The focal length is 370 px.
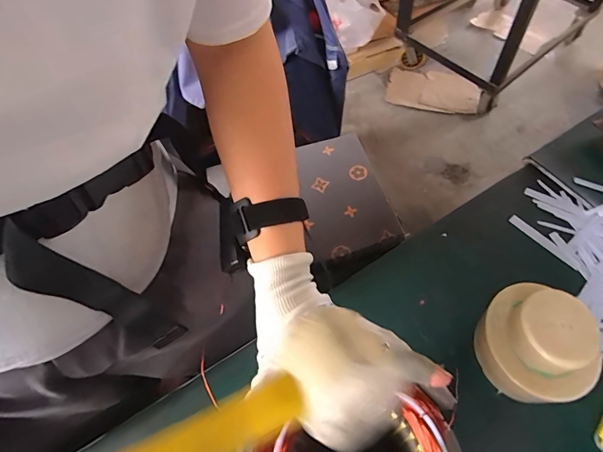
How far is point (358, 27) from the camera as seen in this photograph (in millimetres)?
1656

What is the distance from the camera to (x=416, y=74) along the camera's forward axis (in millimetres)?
1897

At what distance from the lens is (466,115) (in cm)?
177.6

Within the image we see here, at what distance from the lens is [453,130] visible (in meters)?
1.655

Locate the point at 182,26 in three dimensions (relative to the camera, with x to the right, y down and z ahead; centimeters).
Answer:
(-7.4, -12.8, 24.0)

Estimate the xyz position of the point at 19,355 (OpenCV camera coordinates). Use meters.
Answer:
(-0.196, 0.090, 0.308)

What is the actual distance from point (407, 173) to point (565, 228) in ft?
3.602

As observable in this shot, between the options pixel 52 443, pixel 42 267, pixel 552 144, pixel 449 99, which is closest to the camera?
pixel 42 267

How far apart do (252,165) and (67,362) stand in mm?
212

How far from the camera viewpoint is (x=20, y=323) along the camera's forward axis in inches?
11.47

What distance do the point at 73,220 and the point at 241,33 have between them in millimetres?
182

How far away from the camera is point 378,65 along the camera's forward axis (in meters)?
1.944

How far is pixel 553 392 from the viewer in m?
0.328

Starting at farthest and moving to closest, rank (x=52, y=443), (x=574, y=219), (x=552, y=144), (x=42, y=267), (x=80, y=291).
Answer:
(x=552, y=144), (x=574, y=219), (x=52, y=443), (x=80, y=291), (x=42, y=267)

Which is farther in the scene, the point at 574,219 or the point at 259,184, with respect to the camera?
the point at 574,219

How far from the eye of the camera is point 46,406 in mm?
358

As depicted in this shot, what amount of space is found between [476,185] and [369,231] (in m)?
1.038

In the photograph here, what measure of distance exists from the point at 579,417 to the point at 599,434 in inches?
0.86

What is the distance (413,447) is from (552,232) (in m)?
0.396

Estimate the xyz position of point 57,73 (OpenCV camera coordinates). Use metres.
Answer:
(-0.109, -0.071, 0.182)

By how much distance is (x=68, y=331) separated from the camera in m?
0.318

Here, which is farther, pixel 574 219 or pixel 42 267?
pixel 574 219

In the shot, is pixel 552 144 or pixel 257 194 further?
pixel 552 144
